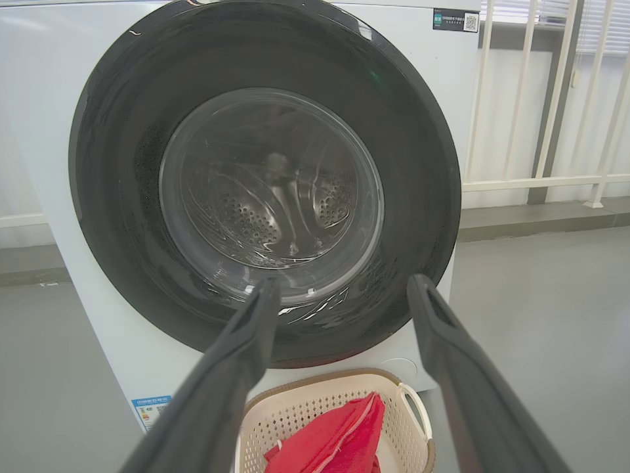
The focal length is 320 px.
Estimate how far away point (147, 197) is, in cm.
43.3
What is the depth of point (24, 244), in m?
1.314
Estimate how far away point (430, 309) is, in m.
0.088
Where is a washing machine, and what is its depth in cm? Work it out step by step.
Pixel: (239, 127)
Edge pixels: (46, 214), (459, 214)
Span in pixels = 459 - 46 = 413 px
True span ≈ 55.7 cm
Distance from the camera = focal length · true span / span in pixels = 320 · 55.7 / 413 = 43.2 cm
